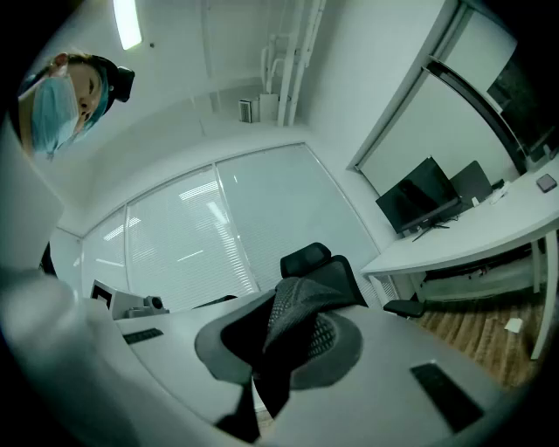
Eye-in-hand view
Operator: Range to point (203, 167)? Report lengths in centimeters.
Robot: About 132.6cm from the camera.
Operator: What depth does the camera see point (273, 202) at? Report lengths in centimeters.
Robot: Around 125.6cm.
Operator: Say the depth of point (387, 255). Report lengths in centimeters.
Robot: Close to 98.8cm.
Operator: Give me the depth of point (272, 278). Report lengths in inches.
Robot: Close to 39.3in.
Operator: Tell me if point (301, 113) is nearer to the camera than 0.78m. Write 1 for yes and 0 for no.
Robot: 0
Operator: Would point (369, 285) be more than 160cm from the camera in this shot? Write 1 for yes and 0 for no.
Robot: 0
